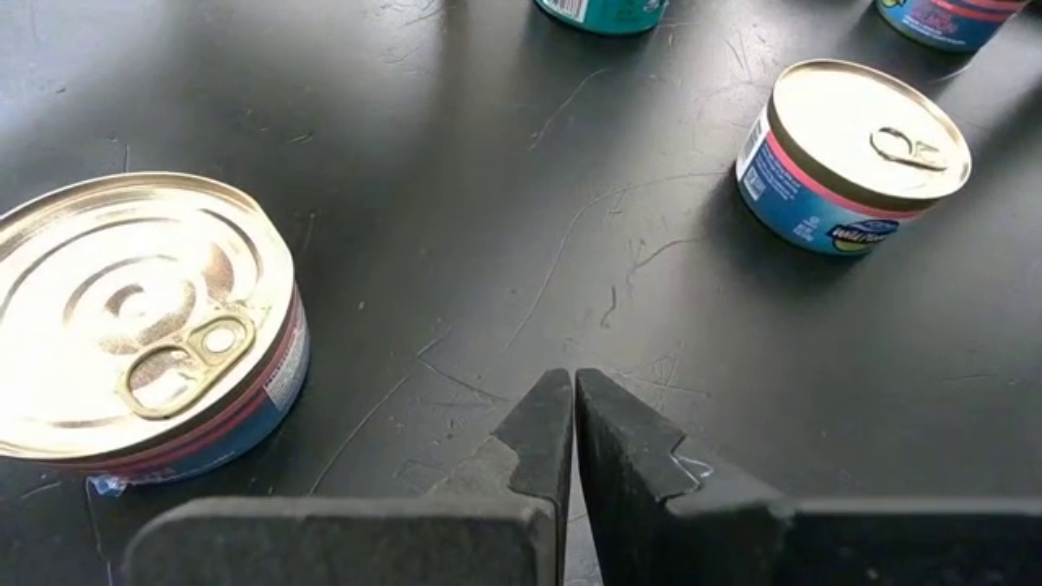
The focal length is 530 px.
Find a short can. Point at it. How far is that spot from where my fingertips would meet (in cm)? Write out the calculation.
Where the fingertips would meet: at (574, 390), depth ≈ 11.0 cm
Short can: at (855, 152), depth ≈ 21.1 cm
Forward = object depth - fingertip depth = 21.1 - 11.0 = 10.1 cm
Right of the fingertips ≈ 12.3 cm
Down from the fingertips ≈ -7.8 cm
Total distance = sqrt(forward^2 + right^2 + down^2) = sqrt(10.1^2 + 12.3^2 + (-7.8)^2) = 17.7 cm
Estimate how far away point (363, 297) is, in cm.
18.9
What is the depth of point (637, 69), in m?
0.28
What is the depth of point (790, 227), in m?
0.23
